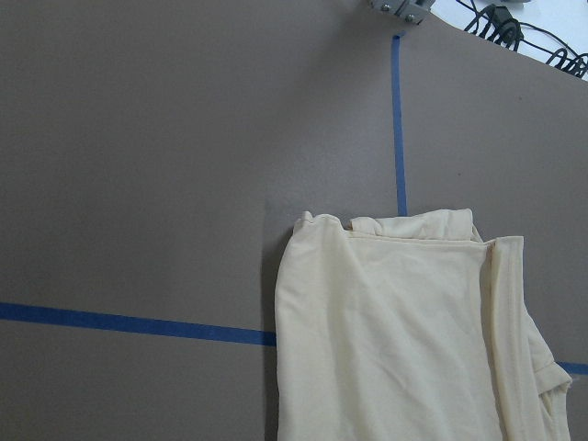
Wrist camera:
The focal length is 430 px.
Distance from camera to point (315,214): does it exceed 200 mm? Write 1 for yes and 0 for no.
1
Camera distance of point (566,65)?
Around 716 mm.
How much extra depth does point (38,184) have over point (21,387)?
It's 41 mm deeper.
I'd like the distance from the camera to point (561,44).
Point (561,44) sits about 821 mm away.
